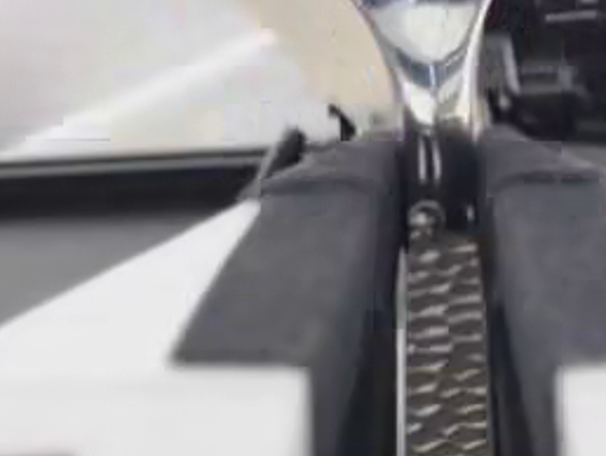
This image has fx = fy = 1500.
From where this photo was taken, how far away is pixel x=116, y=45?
Roughly 0.978 m.
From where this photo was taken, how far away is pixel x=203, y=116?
Roughly 0.911 m.
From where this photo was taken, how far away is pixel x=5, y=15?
Roughly 0.955 m.
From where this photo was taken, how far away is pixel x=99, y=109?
Roughly 0.945 m.
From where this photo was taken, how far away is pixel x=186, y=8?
Roughly 0.977 m.
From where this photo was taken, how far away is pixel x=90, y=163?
Roughly 0.865 m.
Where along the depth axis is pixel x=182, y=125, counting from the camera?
About 0.909 m from the camera.
